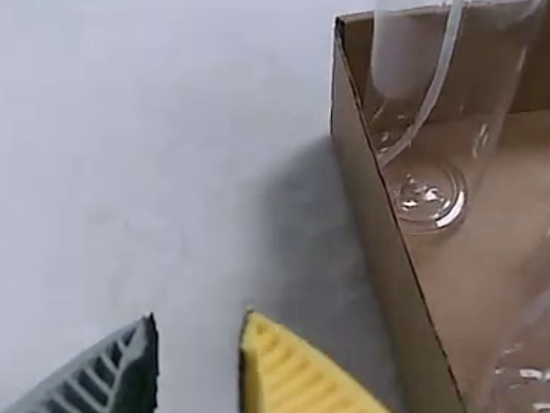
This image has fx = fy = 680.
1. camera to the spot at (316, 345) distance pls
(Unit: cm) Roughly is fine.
21
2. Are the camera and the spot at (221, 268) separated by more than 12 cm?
Yep.
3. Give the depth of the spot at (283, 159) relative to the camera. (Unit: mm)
254
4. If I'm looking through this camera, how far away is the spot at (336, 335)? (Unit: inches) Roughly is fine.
8
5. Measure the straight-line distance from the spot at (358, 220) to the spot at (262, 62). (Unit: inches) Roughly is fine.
4
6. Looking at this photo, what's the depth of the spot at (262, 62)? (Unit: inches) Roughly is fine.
11
